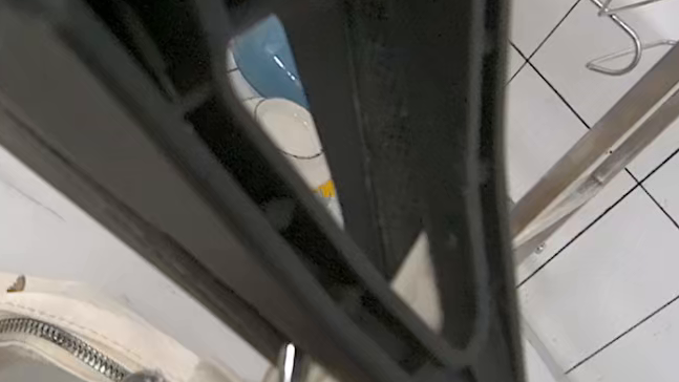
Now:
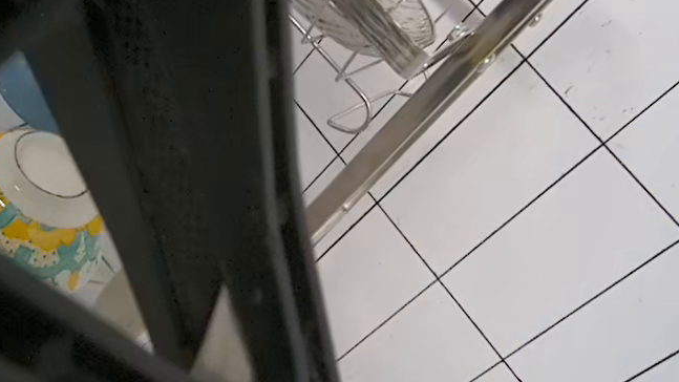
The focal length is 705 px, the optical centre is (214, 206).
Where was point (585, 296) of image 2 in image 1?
out of view
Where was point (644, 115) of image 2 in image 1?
out of view
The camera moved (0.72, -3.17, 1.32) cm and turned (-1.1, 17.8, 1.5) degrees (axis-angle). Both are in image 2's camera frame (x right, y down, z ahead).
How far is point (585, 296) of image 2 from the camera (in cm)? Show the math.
Same point in image 1: out of view, so can't triangulate
Depth ≈ 52.2 cm
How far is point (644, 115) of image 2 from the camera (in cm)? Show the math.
Same point in image 1: out of view, so can't triangulate
Depth ≈ 47.8 cm
